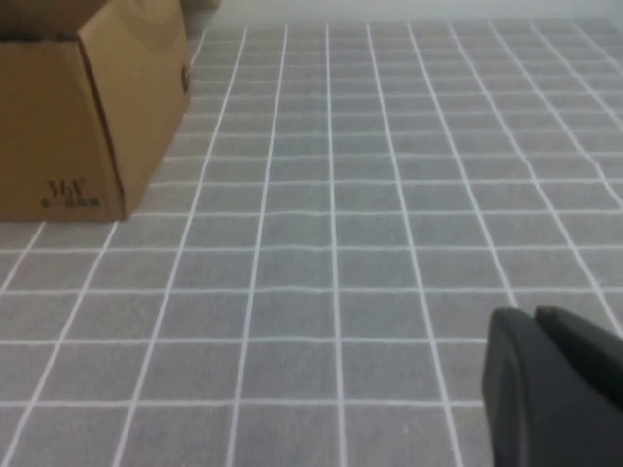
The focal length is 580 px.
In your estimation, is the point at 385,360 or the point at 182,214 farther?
the point at 182,214

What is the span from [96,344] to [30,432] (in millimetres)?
55

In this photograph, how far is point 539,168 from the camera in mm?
443

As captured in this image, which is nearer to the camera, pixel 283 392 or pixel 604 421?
pixel 604 421

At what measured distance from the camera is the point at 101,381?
288 mm

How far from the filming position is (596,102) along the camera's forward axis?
1.747ft

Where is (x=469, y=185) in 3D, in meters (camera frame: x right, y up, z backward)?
(0.121, 0.040, -0.427)

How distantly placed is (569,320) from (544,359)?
14mm

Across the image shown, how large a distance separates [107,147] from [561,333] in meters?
0.324

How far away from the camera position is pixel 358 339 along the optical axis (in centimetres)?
30.6

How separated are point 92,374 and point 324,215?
180mm

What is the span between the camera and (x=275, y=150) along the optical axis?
0.474m

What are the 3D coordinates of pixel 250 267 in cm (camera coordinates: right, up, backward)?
(-3.2, -1.7, -35.6)

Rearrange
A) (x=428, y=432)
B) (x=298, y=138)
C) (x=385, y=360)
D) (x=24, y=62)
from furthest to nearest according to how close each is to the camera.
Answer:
(x=298, y=138) → (x=24, y=62) → (x=385, y=360) → (x=428, y=432)

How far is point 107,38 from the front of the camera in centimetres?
35.2

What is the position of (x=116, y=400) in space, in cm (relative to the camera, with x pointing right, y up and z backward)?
(-8.9, -7.6, -27.9)

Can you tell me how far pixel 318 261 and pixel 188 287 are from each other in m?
0.080

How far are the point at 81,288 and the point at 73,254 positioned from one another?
0.116 ft

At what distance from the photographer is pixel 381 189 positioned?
42.3 cm

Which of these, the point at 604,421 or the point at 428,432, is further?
the point at 428,432

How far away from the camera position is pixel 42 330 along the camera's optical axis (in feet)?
1.042

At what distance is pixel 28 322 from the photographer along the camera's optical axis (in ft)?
1.058

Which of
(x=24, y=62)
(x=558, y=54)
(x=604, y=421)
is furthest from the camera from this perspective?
(x=558, y=54)
